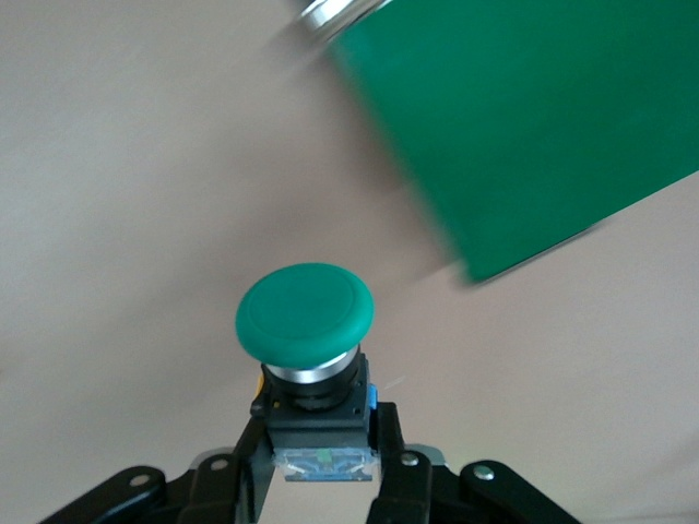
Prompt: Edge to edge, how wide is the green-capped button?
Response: 0.037 metres

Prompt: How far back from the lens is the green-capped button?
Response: 0.111 metres

